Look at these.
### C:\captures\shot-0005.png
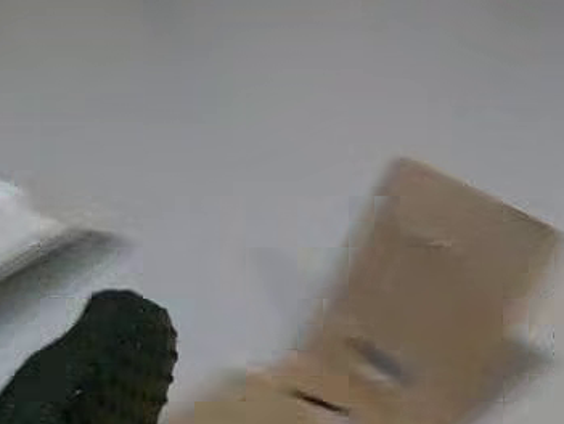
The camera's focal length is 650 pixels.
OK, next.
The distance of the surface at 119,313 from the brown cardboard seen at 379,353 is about 10.1 centimetres.
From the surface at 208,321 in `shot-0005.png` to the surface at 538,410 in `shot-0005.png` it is 10.5 centimetres.
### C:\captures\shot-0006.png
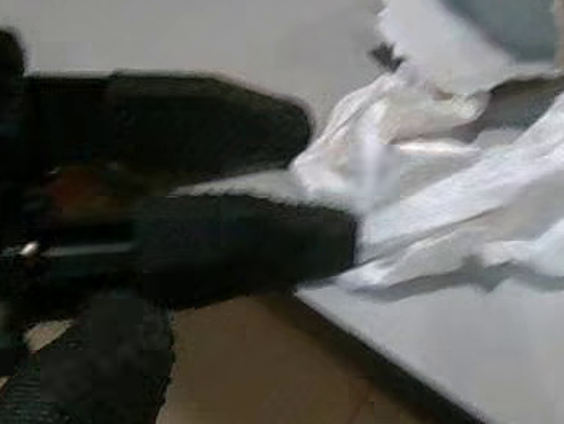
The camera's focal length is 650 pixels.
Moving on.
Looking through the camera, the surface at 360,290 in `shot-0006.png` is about 15.1 centimetres away.
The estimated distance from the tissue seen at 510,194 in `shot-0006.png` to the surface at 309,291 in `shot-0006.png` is 5.0 centimetres.
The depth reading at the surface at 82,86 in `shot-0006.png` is 17.2 centimetres.
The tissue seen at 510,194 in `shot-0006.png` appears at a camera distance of 14.1 centimetres.
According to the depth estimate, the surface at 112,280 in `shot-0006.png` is 14.1 centimetres from the camera.
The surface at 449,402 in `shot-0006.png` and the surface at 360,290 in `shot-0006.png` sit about 3.5 centimetres from each other.
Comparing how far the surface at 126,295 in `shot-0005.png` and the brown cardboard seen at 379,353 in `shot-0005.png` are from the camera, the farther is the brown cardboard seen at 379,353 in `shot-0005.png`.
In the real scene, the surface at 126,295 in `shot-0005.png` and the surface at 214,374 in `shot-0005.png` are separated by 10.3 centimetres, point to point.
